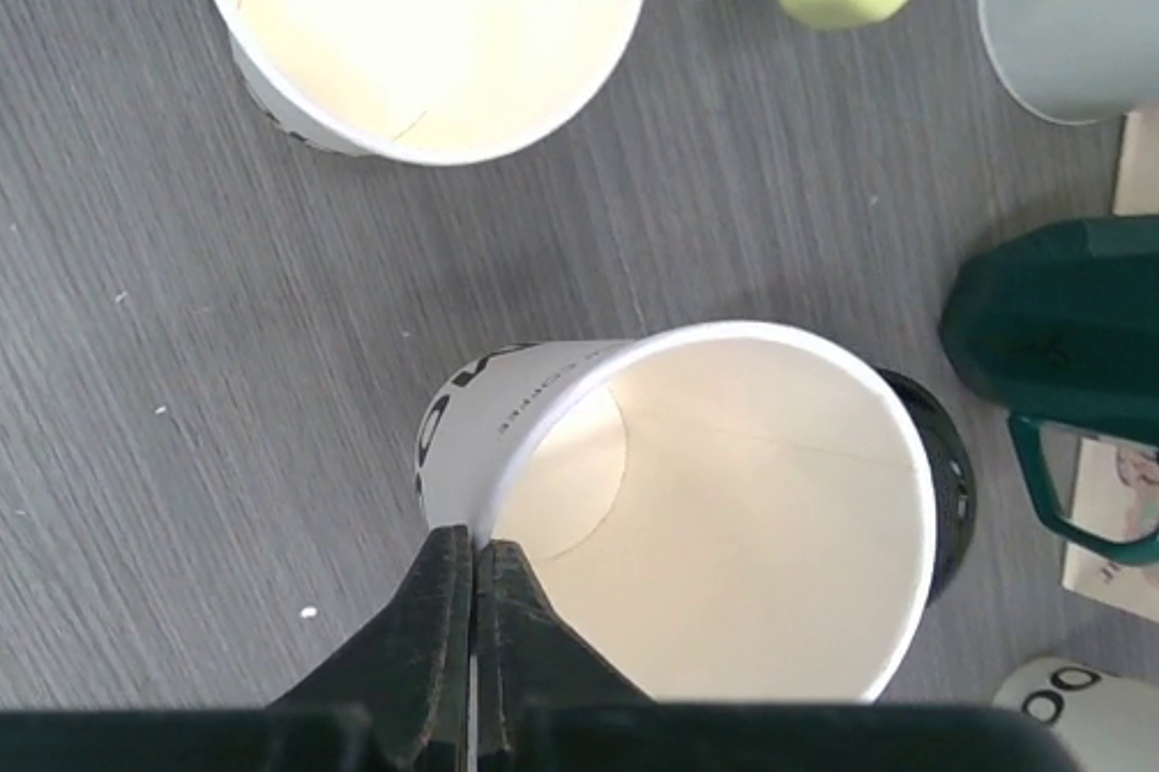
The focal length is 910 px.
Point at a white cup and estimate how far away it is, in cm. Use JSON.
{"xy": [422, 31], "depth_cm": 27.2}
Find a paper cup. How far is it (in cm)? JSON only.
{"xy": [1148, 745], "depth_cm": 33.8}
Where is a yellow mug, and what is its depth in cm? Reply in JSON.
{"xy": [805, 1], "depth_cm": 23.3}
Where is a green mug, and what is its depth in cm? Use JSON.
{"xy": [1088, 326], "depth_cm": 28.7}
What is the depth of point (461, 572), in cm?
12.2
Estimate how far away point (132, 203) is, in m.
0.256
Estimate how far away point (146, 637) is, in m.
0.281
